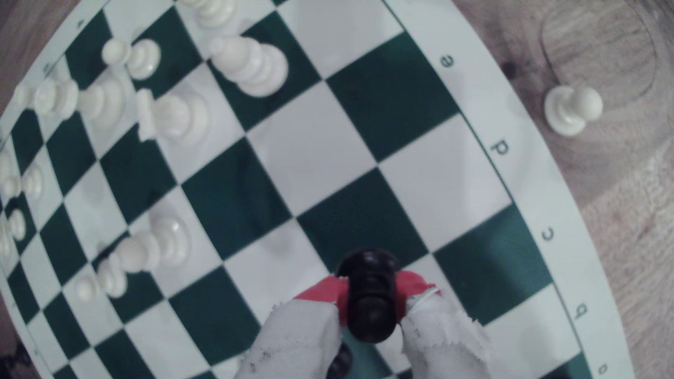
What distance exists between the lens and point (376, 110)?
0.16 metres

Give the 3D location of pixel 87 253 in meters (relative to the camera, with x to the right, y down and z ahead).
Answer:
(-0.139, 0.029, 0.183)

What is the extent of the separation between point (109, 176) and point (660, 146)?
0.26 meters

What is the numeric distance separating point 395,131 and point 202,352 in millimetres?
129

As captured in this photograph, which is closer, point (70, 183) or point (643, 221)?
point (643, 221)

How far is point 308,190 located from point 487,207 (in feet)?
0.22

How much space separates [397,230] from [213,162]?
78mm

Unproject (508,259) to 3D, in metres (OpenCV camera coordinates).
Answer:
(0.059, 0.023, 0.156)

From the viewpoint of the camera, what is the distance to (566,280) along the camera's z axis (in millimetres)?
153

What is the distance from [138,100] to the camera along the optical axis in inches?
5.26

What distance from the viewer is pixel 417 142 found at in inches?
6.22

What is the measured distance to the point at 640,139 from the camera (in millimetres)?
145

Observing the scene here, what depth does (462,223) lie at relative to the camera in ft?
0.52

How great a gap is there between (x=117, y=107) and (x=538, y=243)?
0.19 meters

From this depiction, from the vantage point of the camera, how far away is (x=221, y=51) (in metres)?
0.12

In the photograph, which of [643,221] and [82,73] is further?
[82,73]

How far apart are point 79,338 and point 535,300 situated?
23.9 centimetres

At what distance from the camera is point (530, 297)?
156 mm

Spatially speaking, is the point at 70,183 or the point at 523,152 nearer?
the point at 523,152

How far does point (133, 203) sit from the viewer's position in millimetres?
176

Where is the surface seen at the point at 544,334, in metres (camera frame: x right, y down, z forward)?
(0.079, 0.057, 0.155)
